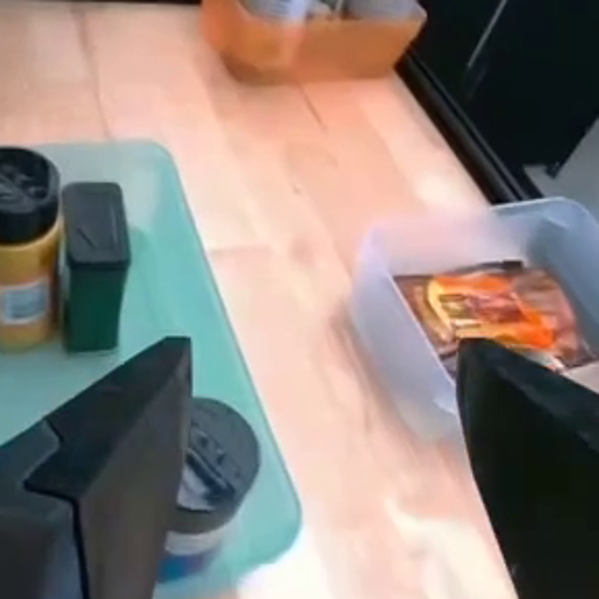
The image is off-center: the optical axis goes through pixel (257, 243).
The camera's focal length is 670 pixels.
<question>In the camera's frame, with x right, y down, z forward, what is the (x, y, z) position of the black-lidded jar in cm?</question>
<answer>(-1.8, 7.7, 23.8)</answer>
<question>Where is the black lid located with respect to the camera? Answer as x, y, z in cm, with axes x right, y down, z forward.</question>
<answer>(-11.4, -2.4, 30.3)</answer>
